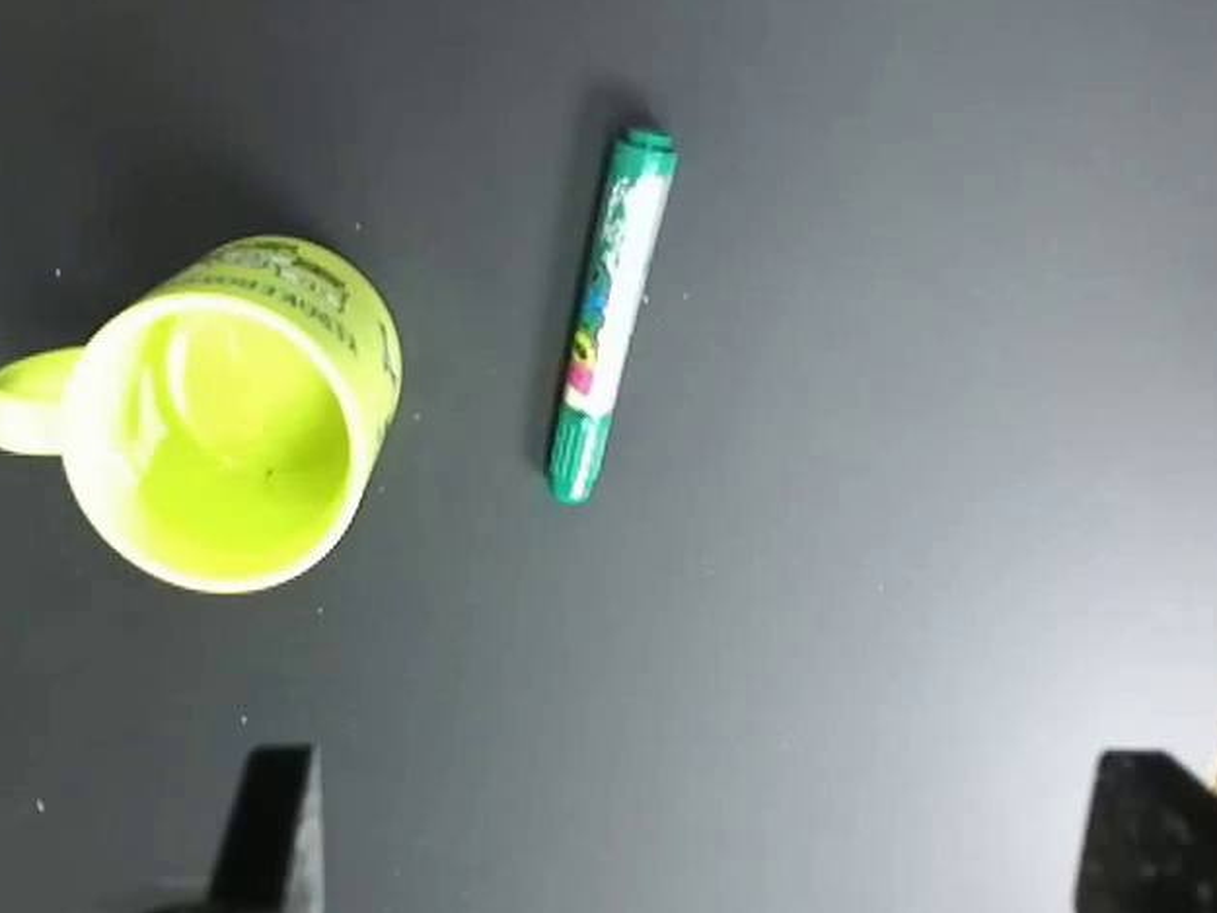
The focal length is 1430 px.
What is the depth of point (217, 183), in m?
0.463
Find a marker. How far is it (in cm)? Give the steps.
Pixel: (645, 152)
Edge pixels: (559, 499), (650, 131)
Span in the image = sqrt((650 - 559)**2 + (499 - 131)**2) = 379 px
True span ~ 11.8 cm
Depth = focal length * true span / span in the image = 1430 * 11.8 / 379 = 44.5 cm
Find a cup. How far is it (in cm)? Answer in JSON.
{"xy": [213, 409], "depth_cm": 48.6}
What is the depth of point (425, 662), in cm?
53.0
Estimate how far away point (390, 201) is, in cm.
45.9
